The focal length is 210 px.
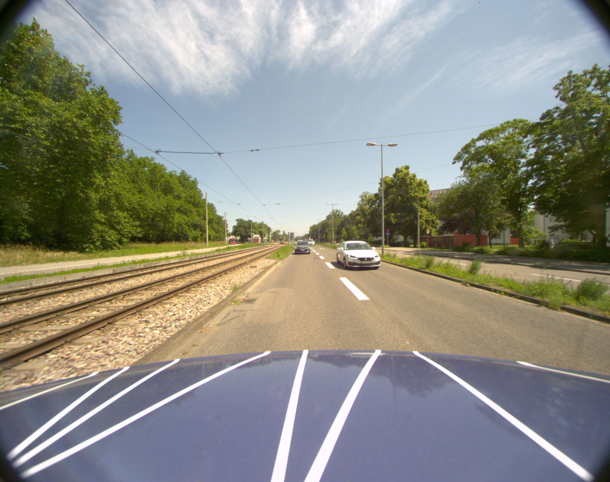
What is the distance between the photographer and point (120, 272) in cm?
1034

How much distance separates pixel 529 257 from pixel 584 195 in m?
5.03

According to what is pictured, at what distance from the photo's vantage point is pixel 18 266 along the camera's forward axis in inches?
409

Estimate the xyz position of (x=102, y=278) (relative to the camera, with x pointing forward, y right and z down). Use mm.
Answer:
(9248, -8805, 1514)

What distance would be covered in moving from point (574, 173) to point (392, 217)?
1165 inches

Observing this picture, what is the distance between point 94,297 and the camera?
5968mm

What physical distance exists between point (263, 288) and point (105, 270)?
25.9 feet

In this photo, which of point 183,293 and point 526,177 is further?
point 526,177

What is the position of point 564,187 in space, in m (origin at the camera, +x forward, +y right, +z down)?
(16.17, 19.49, -4.17)

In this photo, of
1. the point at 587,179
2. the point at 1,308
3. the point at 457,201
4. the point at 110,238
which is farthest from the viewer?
the point at 457,201

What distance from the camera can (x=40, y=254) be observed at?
13381mm

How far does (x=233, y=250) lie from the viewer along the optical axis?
2875 centimetres

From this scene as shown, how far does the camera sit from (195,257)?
1787cm

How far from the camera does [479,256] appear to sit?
18577 millimetres

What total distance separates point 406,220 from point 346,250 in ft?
117

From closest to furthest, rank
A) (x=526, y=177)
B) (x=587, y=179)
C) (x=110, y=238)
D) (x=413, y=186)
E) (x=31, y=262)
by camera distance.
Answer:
(x=31, y=262)
(x=587, y=179)
(x=526, y=177)
(x=110, y=238)
(x=413, y=186)

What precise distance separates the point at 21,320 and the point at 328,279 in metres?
8.02

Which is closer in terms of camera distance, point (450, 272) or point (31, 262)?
point (450, 272)

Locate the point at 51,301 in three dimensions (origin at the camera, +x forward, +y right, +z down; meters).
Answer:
(5.48, -6.52, 1.48)

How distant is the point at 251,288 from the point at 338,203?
3776cm

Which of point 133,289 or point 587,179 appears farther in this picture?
point 587,179

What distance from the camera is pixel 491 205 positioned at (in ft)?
76.0

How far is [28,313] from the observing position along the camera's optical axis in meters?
4.68
